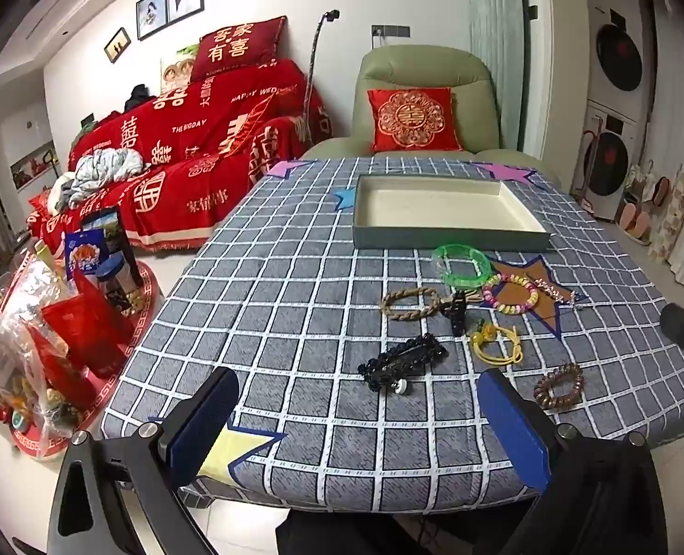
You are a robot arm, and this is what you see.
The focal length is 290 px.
The spot at pixel (238,256) has a depth from the camera of 394 millimeters.
The range from the camera to the spot at pixel (472,425) is 185 millimeters.
From where the picture was taken, the spot at pixel (269,491) is about 164 millimeters away.
